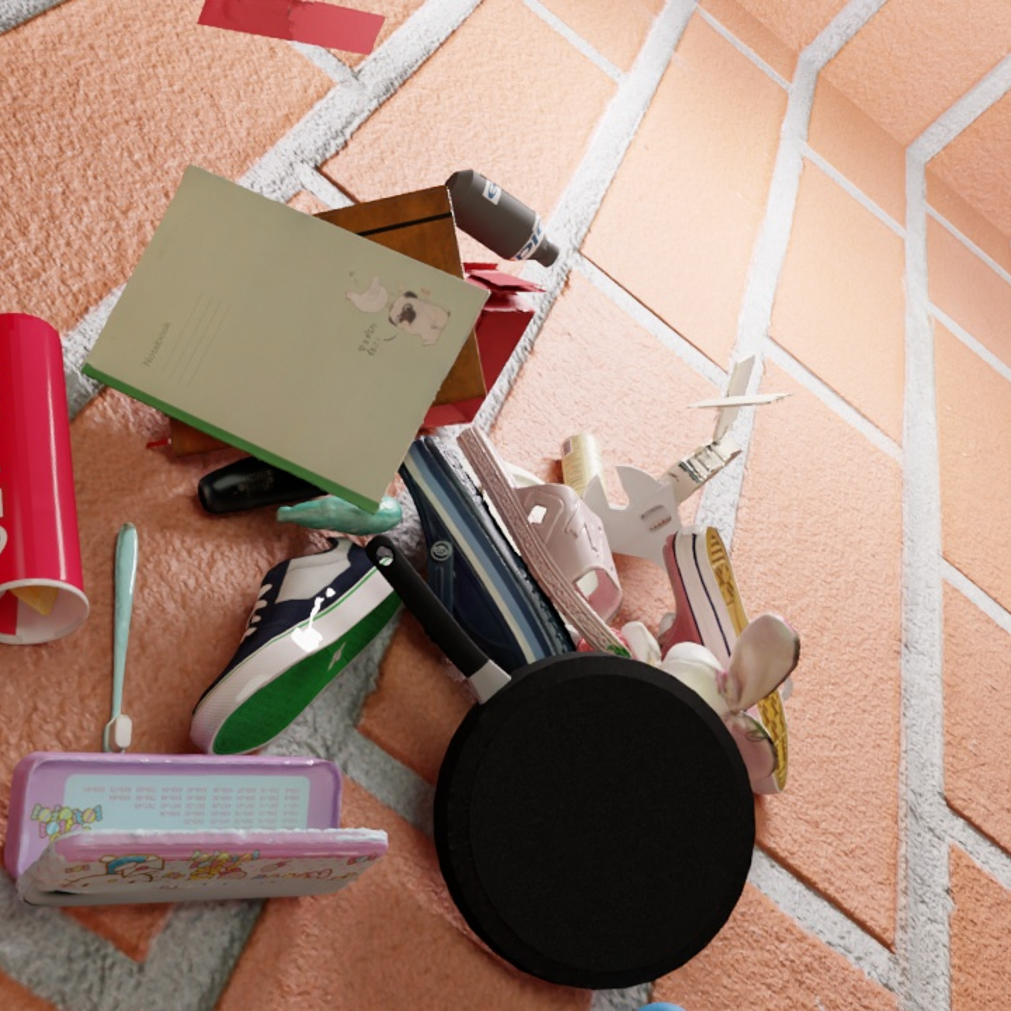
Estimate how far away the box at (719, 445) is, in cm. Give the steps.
Edge pixels: (643, 524), (785, 395)
Actual size across the view ≈ 18.2 cm
Size in pixels = √((785 − 643)² + (524 − 395)²) = 192 px
Focal length ≈ 1290 px
Depth = focal length × actual size ÷ size in pixels = 1290 × 18.2 ÷ 192 = 122.3 cm
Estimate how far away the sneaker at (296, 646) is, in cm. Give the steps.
Edge pixels: (369, 558), (190, 738)
Actual size across the view ≈ 17.2 cm
Size in pixels = √((369 − 190)² + (738 − 558)²) = 254 px
Depth = focal length × actual size ÷ size in pixels = 1290 × 17.2 ÷ 254 = 87.4 cm
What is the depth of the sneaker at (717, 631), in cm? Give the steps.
Edge pixels: (674, 533), (768, 794)
Actual size across the view ≈ 23.8 cm
Size in pixels = √((768 − 674)² + (794 − 533)²) = 277 px
Depth = focal length × actual size ÷ size in pixels = 1290 × 23.8 ÷ 277 = 110.8 cm
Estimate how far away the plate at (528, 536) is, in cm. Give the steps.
Edge pixels: (465, 439), (581, 623)
Actual size across the view ≈ 18.8 cm
Size in pixels = √((581 − 465)² + (623 − 439)²) = 218 px
Depth = focal length × actual size ÷ size in pixels = 1290 × 18.8 ÷ 218 = 111.2 cm
